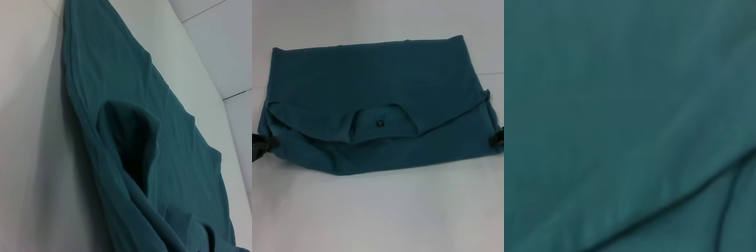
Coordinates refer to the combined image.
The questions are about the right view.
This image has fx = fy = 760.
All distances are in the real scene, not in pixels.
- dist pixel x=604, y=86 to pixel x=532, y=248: 0.071 m.
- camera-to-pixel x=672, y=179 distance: 0.259 m.
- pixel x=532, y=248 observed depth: 0.269 m.
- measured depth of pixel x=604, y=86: 0.300 m.
